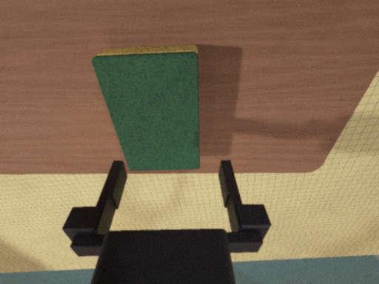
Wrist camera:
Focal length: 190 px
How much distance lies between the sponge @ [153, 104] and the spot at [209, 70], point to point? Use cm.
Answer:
5.4 centimeters
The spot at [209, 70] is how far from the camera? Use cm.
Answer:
15.7 centimeters
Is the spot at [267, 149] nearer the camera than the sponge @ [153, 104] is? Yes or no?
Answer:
no
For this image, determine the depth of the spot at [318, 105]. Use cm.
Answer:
17.7 centimeters
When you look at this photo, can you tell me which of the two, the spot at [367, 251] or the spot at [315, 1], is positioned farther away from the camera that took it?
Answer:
the spot at [367, 251]
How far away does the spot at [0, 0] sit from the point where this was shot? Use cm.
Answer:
13.0 centimeters
